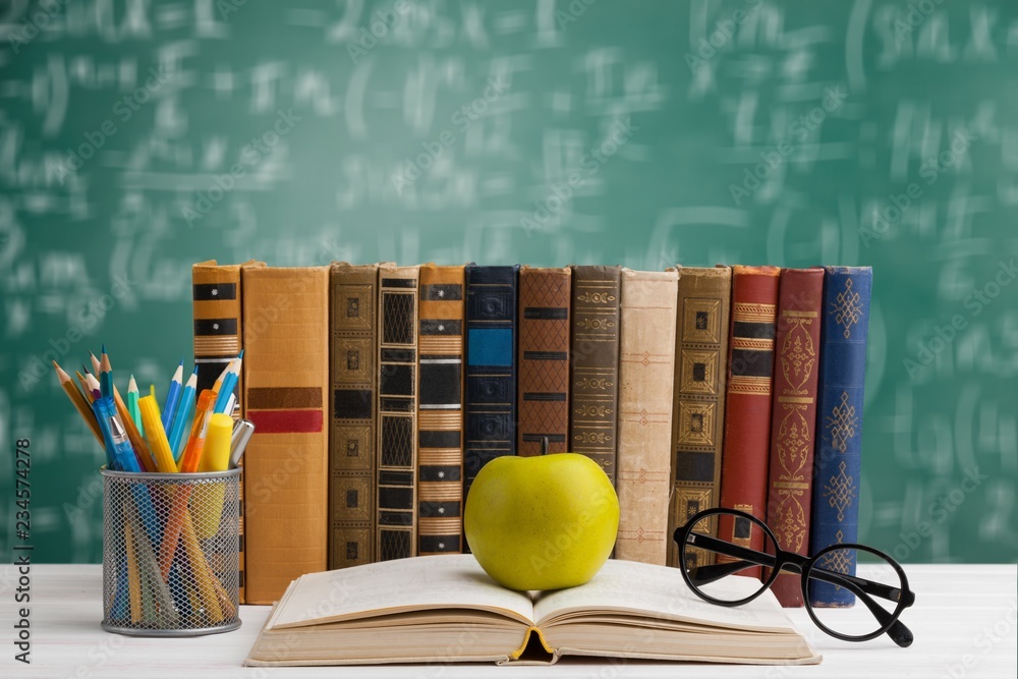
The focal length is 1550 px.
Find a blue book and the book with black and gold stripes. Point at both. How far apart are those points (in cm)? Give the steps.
Blue book: pixel (840, 426), depth ~ 96.9 cm
Book with black and gold stripes: pixel (440, 410), depth ~ 97.7 cm
Difference across the image ~ 25.0 cm
Depth difference = 97.7 - 96.9 = 0.8 cm
Distance = sqrt(difference across the image**2 + depth difference**2) = sqrt(25.0**2 + 0.8**2) = 25.0 cm
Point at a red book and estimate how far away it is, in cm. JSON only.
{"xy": [794, 416], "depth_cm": 97.1}
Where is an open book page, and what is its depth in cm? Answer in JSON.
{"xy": [396, 590], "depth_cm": 87.8}
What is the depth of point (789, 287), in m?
0.966
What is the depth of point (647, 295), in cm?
97.3
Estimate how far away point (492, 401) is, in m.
0.975
